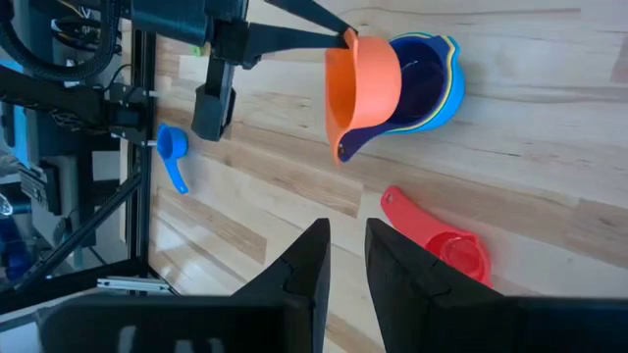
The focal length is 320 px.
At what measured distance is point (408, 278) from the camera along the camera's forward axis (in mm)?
66

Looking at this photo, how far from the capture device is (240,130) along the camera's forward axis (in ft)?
1.67

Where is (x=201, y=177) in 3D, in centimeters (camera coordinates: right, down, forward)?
(-21.8, -0.2, 59.4)

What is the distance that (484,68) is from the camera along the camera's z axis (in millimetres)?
285

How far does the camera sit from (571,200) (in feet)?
0.83

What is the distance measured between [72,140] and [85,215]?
22.7 cm

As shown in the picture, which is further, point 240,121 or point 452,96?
point 240,121

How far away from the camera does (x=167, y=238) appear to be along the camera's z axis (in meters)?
0.70

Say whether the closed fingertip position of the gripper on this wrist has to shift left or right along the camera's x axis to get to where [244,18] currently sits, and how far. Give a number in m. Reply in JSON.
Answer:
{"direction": "left", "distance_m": 0.057}

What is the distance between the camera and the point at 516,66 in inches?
10.62

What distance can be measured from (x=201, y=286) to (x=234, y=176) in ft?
0.83

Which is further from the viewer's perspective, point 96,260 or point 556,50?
point 96,260

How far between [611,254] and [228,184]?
48.5 cm

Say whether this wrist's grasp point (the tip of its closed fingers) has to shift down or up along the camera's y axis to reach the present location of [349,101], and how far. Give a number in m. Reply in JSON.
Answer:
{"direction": "up", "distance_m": 0.078}

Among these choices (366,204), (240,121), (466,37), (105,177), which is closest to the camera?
(466,37)

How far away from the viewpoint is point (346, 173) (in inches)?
15.31

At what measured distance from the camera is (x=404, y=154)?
0.34 meters

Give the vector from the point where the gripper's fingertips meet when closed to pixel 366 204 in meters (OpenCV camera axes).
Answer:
(0.046, 0.011, 0.265)

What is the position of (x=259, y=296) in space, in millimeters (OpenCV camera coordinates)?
(-11, 22, 58)

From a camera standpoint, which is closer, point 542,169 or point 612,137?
point 612,137

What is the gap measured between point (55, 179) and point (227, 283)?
2.619 feet

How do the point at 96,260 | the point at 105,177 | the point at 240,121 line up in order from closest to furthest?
1. the point at 240,121
2. the point at 96,260
3. the point at 105,177

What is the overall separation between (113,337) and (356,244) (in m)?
0.36

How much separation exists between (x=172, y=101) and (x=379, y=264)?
0.66 meters

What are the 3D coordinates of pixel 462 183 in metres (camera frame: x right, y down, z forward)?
(0.139, 0.005, 0.306)

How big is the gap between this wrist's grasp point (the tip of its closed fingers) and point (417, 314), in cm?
4.8

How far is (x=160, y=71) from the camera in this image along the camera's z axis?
66.1 cm
